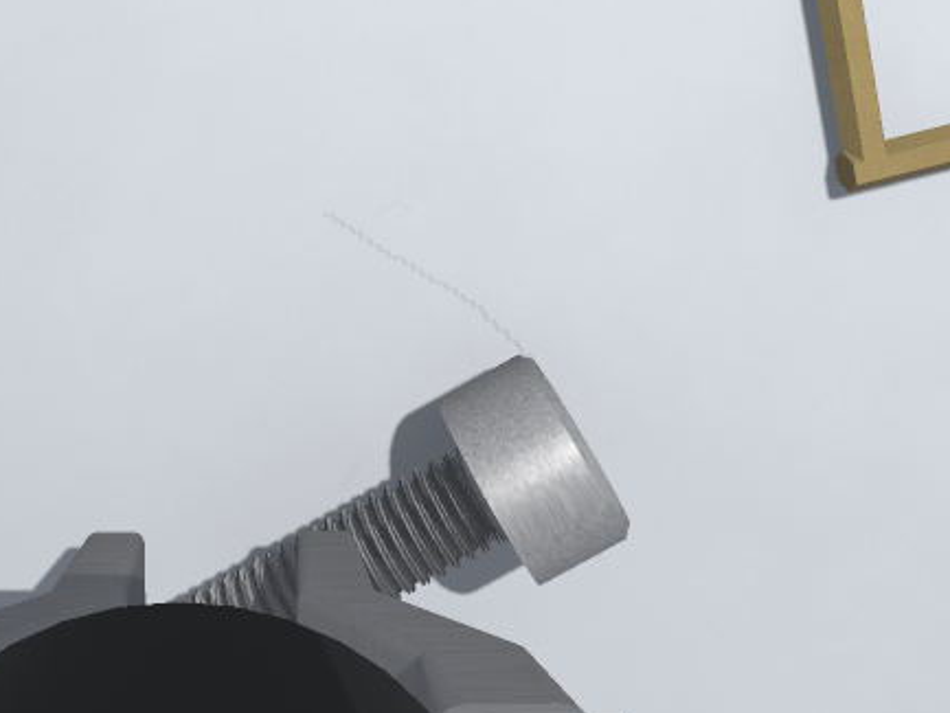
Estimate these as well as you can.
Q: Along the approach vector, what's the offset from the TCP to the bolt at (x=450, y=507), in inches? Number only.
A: 0.2
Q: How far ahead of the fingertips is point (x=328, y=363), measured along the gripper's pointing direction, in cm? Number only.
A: 2.4
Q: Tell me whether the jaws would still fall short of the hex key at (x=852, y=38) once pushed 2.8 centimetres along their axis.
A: Nope.
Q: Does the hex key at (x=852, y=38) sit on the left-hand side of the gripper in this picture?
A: Nope.
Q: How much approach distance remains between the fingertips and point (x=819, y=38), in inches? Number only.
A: 0.9
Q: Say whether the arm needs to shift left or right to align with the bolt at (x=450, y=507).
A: right
